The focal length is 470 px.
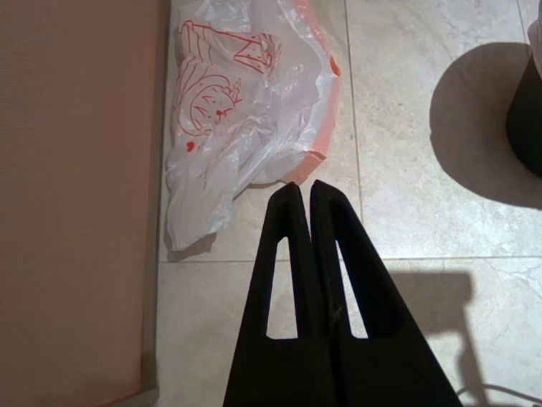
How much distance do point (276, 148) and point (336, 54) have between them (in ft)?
0.87

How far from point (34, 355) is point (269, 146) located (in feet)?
1.28

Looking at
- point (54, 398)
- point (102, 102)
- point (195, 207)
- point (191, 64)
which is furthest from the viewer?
point (191, 64)

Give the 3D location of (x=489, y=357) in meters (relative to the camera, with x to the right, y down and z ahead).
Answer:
(0.305, 0.215, 0.655)

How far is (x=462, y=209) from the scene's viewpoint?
0.72 metres

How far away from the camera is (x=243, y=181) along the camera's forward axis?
2.071 feet

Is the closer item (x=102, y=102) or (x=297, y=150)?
(x=102, y=102)

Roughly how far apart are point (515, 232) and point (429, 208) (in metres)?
0.13

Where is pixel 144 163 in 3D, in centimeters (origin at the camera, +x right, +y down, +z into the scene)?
(-16.8, -5.3, 62.0)

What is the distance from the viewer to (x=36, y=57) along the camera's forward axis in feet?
1.20

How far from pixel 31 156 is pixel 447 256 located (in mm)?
570

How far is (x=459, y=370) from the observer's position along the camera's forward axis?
2.129ft

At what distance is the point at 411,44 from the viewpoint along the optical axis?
82.6 cm

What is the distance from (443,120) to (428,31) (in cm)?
17.7

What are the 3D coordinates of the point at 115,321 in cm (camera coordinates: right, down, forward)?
(-16.8, 12.6, 49.7)

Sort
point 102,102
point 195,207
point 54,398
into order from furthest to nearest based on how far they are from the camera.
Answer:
point 195,207
point 102,102
point 54,398

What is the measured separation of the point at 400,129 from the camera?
76.4 centimetres

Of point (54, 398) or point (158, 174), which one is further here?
point (158, 174)

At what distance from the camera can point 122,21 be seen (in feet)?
1.85

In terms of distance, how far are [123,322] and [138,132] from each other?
9.43 inches

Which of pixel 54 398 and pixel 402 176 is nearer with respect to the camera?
pixel 54 398

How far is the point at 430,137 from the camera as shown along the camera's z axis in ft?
2.50

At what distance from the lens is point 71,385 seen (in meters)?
0.41
